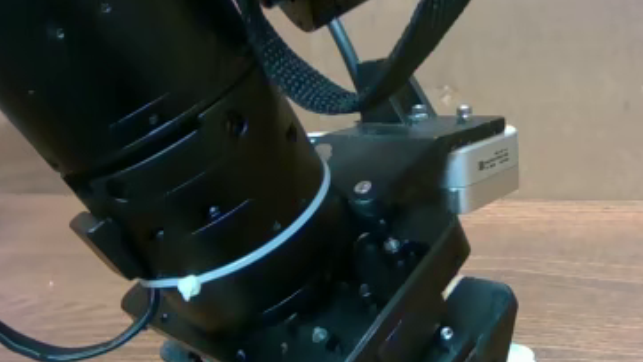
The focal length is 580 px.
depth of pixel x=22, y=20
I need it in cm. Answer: About 10.7 centimeters.
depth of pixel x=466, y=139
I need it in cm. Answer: About 17.4 centimeters.
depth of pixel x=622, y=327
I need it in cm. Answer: About 38.4 centimeters.
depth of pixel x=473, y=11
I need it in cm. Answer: About 57.0 centimeters.
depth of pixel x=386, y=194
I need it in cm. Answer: About 15.7 centimeters.
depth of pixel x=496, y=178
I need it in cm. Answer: About 17.5 centimeters.
